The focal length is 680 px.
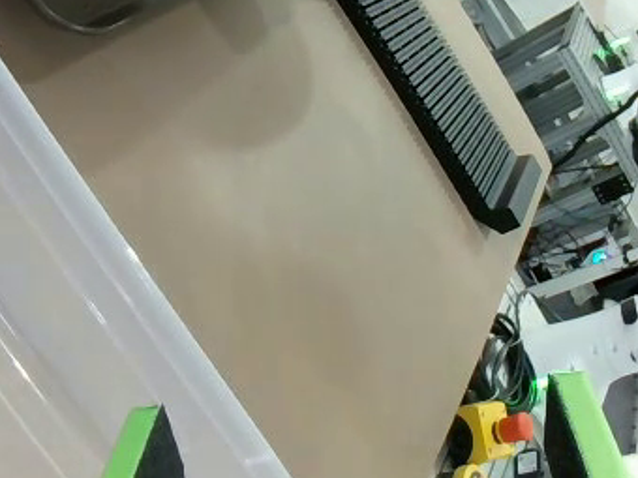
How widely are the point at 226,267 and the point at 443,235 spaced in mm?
351

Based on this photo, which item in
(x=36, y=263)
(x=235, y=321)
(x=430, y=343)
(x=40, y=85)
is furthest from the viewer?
(x=430, y=343)

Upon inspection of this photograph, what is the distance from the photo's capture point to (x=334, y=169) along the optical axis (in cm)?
64.7

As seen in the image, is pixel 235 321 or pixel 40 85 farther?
pixel 235 321

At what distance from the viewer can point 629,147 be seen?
238.5cm

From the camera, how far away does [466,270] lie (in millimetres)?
784

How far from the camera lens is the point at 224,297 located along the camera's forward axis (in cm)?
47.8

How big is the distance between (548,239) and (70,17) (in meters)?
2.851

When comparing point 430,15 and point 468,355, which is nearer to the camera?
point 468,355

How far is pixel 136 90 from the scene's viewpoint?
19.02 inches

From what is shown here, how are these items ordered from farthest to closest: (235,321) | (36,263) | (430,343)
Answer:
(430,343), (235,321), (36,263)

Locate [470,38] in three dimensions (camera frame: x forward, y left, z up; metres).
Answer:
(1.036, -0.243, 0.318)

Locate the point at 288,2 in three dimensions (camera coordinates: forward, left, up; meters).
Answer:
(0.698, 0.032, 0.253)

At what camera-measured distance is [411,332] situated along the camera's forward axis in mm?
652

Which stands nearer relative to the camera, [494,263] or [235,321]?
[235,321]

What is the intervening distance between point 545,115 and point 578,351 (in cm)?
174.3

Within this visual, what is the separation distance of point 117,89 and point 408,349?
13.93 inches

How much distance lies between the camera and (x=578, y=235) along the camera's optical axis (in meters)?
2.900

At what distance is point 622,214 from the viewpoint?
2730 mm

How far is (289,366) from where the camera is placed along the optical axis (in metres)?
0.503

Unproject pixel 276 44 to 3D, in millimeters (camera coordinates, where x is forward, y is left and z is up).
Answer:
(652, 41, 192)

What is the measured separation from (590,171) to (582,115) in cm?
34.6

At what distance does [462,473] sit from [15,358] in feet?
2.053
